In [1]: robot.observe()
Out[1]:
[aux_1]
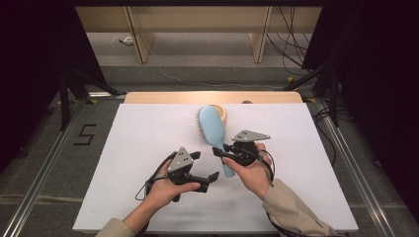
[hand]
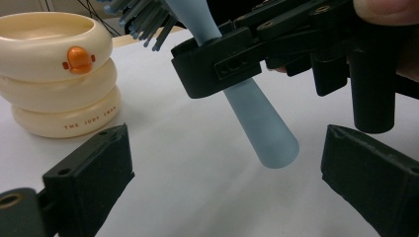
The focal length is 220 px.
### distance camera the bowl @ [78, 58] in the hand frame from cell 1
173 mm

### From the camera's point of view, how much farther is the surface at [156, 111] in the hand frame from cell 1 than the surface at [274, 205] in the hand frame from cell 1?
79 mm

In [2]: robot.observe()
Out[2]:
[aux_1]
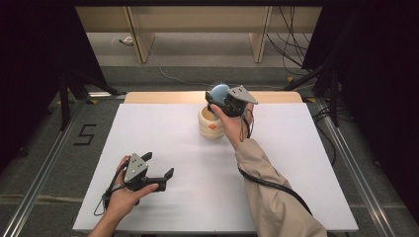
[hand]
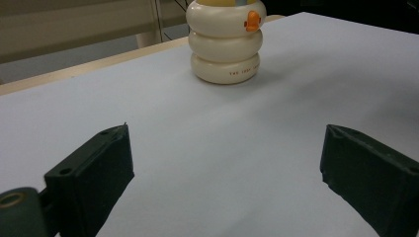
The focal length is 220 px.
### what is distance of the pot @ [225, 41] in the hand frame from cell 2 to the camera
266 mm

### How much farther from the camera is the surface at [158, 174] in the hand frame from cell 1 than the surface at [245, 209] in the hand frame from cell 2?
35 mm

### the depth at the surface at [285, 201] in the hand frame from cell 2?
170 mm

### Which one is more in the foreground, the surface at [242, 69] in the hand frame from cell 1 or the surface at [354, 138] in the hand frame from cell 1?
The surface at [354, 138] in the hand frame from cell 1

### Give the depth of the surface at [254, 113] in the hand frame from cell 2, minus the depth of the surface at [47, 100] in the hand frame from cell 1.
72 mm

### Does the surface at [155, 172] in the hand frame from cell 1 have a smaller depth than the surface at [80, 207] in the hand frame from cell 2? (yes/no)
No

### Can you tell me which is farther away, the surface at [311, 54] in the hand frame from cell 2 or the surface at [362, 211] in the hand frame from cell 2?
The surface at [311, 54] in the hand frame from cell 2

